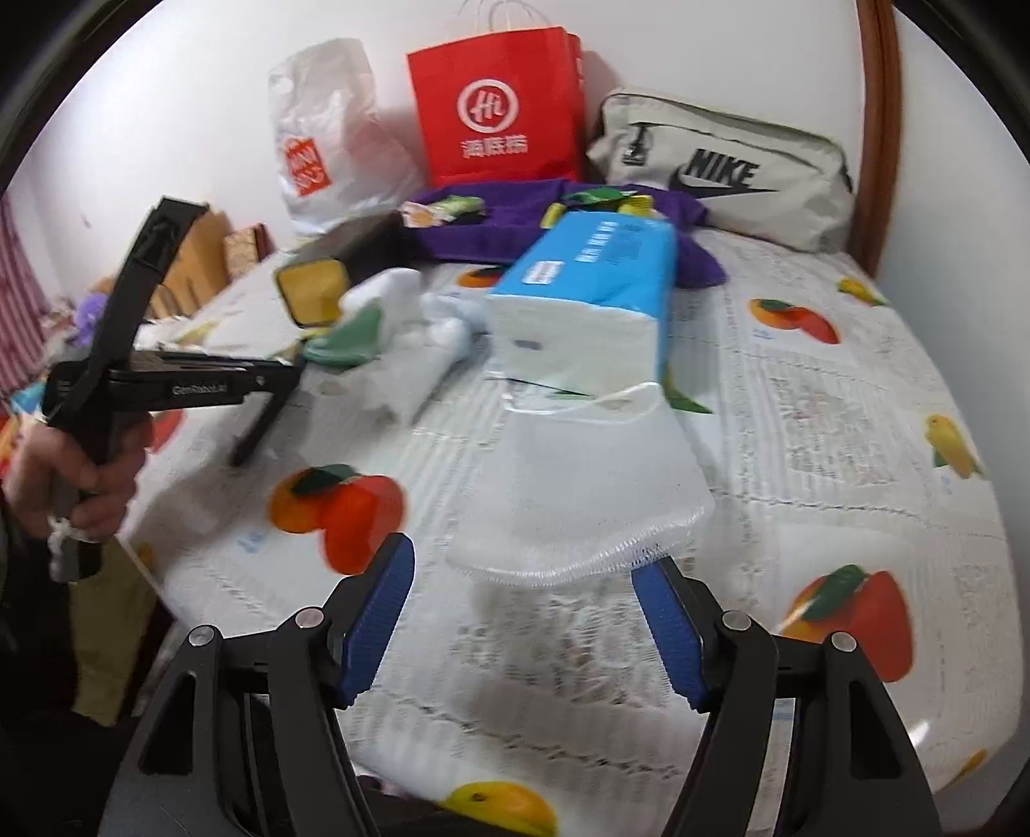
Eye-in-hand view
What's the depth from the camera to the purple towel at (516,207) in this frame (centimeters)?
about 45.2 cm

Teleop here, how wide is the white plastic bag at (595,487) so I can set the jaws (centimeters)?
about 10.7 cm

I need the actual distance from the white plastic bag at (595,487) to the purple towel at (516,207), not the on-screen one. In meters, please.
about 0.428 m

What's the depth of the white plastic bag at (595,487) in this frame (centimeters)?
about 16.7 cm

